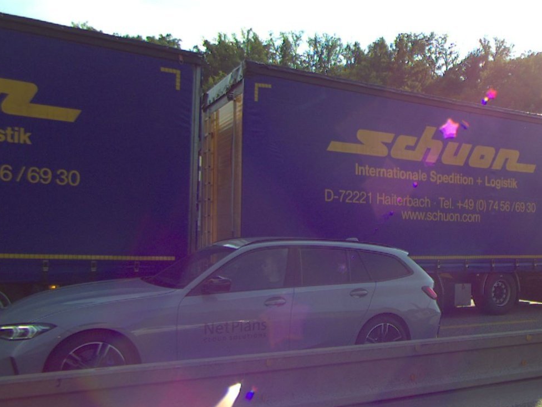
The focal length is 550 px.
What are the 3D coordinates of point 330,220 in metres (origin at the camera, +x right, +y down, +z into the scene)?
(0.98, 0.27, 9.02)

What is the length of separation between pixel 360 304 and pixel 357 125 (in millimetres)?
4289

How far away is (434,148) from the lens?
32.2ft

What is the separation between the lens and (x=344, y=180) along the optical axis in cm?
913

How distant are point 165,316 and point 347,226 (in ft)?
15.5

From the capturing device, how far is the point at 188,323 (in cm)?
496

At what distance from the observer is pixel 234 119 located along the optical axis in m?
8.88

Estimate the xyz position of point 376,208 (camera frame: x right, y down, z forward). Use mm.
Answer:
(1815, 77, 9279)

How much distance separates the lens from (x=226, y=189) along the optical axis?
9.29 metres

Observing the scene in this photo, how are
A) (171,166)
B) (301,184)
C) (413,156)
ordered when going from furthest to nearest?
(413,156), (301,184), (171,166)

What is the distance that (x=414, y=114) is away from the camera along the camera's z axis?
9.69 m

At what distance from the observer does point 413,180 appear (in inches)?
379

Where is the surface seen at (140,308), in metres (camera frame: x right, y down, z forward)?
(-1.10, 0.87, 4.90)

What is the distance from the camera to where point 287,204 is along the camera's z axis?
343 inches

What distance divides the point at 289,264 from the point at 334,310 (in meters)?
0.74

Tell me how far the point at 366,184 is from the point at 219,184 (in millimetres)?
2508

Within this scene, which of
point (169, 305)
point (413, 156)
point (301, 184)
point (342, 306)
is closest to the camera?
point (169, 305)

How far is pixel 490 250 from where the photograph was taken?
33.8ft

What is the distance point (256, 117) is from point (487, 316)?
17.8ft

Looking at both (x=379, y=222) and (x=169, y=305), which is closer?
(x=169, y=305)

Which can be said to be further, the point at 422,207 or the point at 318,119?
the point at 422,207

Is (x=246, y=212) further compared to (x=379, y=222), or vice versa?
(x=379, y=222)

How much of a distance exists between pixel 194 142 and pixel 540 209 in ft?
23.9
